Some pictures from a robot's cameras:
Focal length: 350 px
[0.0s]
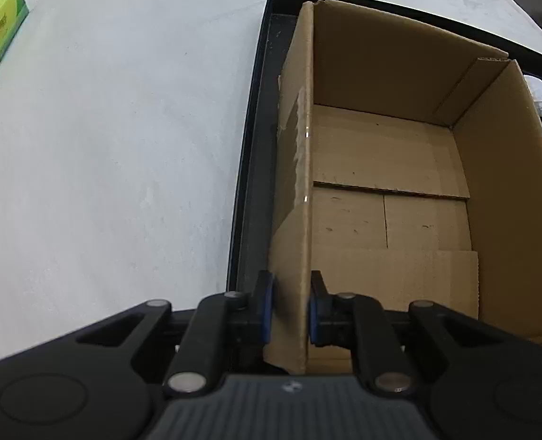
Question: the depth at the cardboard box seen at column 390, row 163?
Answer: 23.9 centimeters

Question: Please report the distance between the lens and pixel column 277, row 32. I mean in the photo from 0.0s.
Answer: 30.5 centimeters

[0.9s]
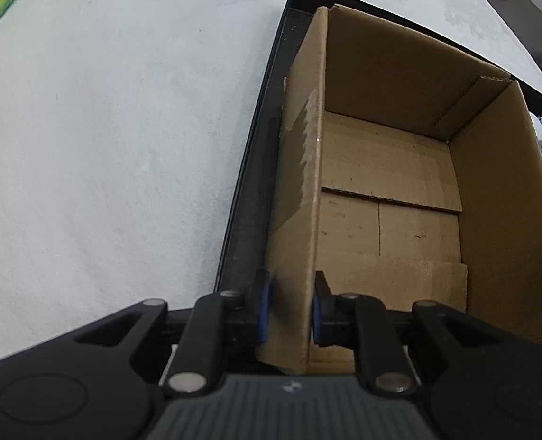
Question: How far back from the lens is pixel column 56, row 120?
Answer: 23.2 centimeters

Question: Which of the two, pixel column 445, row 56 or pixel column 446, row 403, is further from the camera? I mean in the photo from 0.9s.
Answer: pixel column 445, row 56

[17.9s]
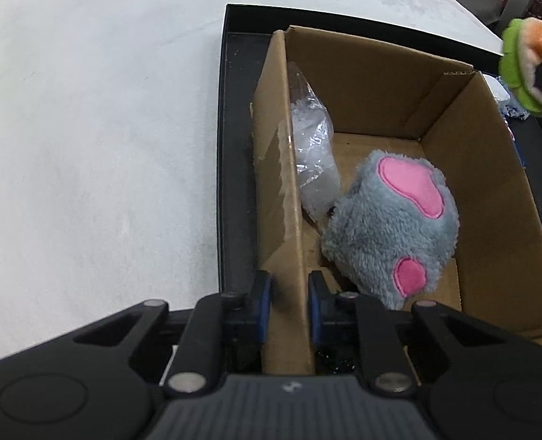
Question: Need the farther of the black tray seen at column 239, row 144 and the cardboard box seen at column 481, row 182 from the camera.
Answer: the black tray

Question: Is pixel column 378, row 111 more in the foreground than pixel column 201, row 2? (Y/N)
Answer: Y

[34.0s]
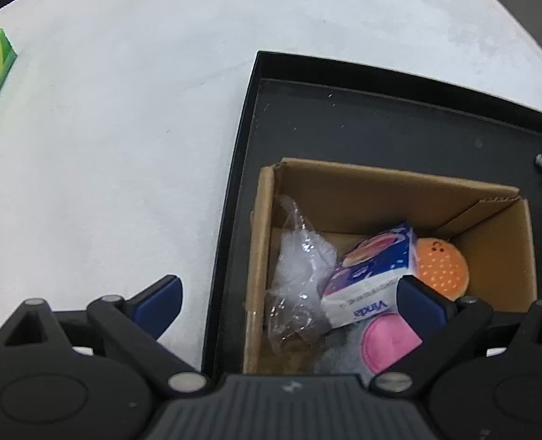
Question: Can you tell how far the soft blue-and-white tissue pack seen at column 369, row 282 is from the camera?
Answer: 17.0 centimeters

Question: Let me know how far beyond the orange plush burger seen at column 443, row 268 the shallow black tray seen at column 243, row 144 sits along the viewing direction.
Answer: 5.7 centimeters

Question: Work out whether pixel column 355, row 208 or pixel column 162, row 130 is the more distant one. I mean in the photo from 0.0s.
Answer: pixel column 162, row 130

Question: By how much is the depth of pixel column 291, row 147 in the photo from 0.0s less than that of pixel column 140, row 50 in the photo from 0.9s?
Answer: 9.6 centimeters

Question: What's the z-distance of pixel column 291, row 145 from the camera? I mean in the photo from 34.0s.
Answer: 28.9 centimeters

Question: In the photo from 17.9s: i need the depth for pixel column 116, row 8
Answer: 33.7 centimeters

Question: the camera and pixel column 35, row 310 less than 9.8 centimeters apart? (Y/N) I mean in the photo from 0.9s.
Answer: N

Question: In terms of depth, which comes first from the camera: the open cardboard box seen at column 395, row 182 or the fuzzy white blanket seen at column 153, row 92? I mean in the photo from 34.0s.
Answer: the open cardboard box

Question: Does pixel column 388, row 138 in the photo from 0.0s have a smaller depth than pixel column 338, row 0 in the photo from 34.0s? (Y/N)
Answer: Y

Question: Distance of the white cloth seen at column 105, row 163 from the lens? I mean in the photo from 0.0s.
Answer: 25.3 centimeters

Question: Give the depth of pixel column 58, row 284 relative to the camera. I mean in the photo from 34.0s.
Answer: 24.8 centimeters

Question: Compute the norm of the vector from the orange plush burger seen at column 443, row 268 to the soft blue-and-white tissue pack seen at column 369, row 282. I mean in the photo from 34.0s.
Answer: 8.0 centimeters

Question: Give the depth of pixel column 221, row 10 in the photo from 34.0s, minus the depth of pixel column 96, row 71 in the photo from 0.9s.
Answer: 10.0 centimeters

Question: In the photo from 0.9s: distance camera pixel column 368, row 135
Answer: 25.4 centimeters

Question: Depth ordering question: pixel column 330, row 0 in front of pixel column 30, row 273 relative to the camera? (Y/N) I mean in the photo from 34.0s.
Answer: N

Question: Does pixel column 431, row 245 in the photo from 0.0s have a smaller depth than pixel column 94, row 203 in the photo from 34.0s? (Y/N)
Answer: Y

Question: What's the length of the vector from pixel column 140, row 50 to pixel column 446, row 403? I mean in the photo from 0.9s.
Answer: 31.8 centimeters

